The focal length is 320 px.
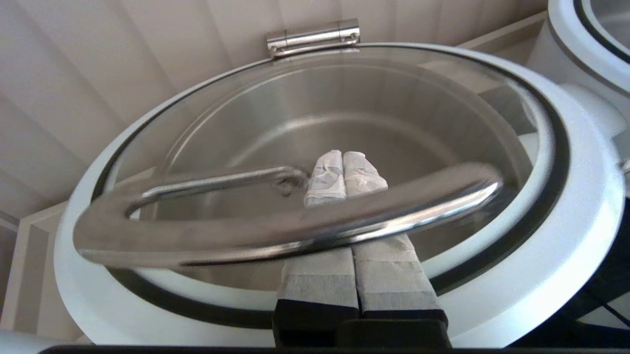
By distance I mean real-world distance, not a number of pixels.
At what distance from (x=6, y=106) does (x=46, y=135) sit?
45 mm

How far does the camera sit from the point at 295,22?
400 millimetres

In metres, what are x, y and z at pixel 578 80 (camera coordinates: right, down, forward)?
(0.267, -0.104, 0.324)

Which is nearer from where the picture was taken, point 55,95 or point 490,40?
point 55,95

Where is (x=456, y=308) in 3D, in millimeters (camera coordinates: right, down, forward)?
(49, 44, 111)

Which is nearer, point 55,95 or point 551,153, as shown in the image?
point 551,153

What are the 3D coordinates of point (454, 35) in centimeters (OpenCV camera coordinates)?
(22.0, -23.3, 50.6)

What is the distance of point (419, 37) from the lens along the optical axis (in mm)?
482

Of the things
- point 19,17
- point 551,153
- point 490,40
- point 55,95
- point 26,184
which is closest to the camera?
point 551,153

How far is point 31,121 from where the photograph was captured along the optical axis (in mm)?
358

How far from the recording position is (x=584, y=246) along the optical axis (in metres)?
0.117

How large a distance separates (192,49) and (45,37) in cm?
13.7

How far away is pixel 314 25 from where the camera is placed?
1.346ft

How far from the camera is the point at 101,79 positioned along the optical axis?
0.359 m

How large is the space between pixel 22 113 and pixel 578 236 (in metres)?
0.491

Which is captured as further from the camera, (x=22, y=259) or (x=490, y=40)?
(x=490, y=40)

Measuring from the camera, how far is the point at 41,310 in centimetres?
36.0

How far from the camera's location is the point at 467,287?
112 millimetres

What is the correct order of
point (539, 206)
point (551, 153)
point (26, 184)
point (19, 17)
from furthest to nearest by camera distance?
point (26, 184)
point (19, 17)
point (551, 153)
point (539, 206)

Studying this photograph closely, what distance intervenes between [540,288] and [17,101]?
476 millimetres

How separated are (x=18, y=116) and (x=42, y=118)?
2.0cm

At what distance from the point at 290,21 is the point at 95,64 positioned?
0.227 meters

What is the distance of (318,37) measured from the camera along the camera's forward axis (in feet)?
1.257
